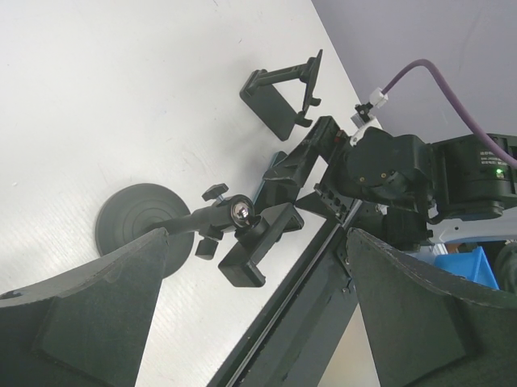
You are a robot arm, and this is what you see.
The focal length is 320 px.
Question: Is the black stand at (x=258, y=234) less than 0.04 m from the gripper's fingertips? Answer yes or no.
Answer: no

